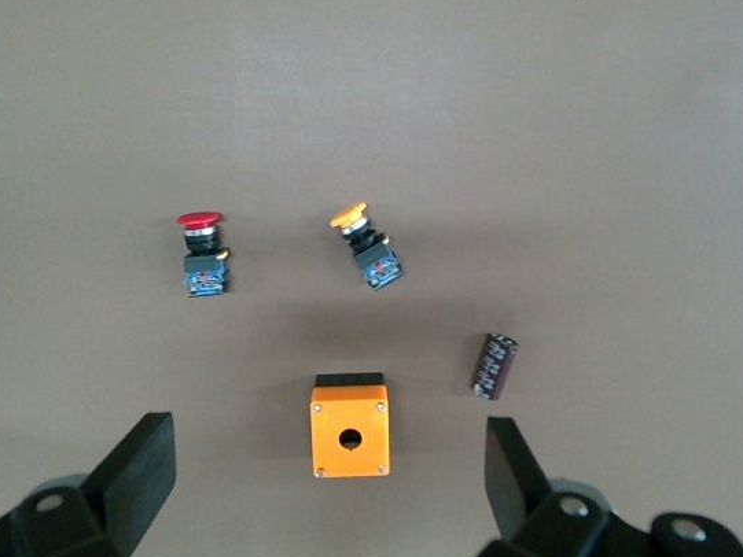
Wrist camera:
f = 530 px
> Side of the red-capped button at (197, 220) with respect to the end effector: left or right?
I'm going with left.
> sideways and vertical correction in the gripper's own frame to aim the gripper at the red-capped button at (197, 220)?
Move the gripper 148 mm left and 36 mm up.
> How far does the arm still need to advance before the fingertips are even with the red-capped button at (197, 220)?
342 mm.
